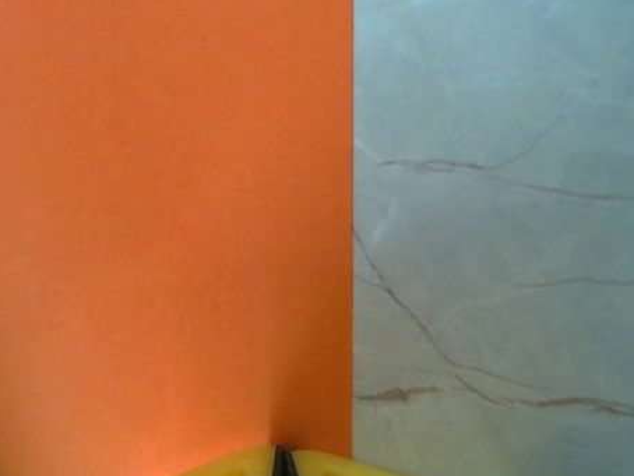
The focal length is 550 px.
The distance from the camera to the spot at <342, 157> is 6 centimeters.
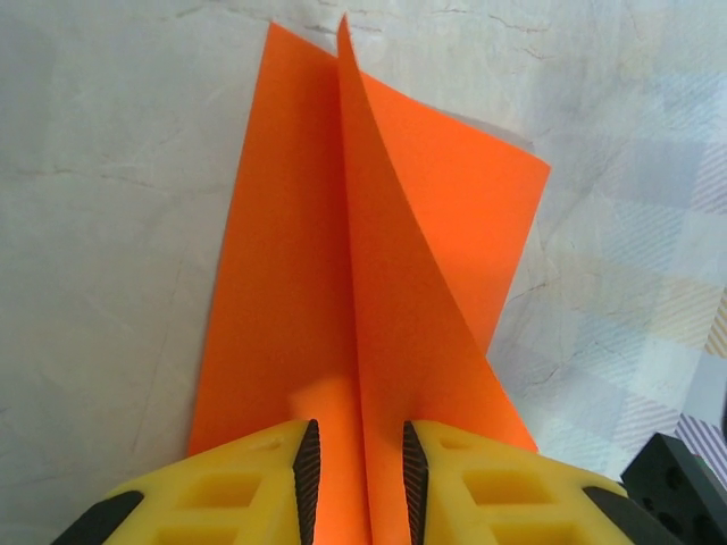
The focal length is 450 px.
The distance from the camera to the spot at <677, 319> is 36 centimeters.
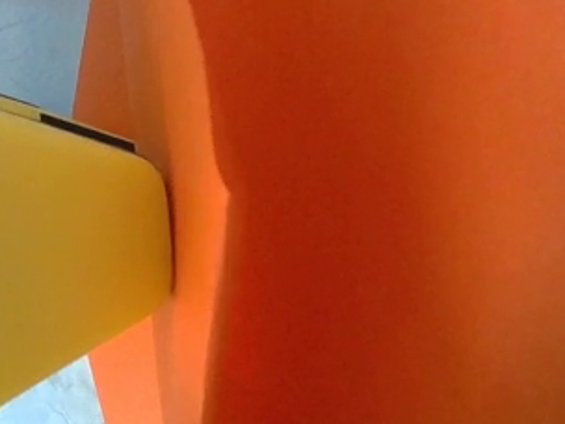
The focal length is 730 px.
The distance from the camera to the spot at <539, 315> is 7 centimeters.
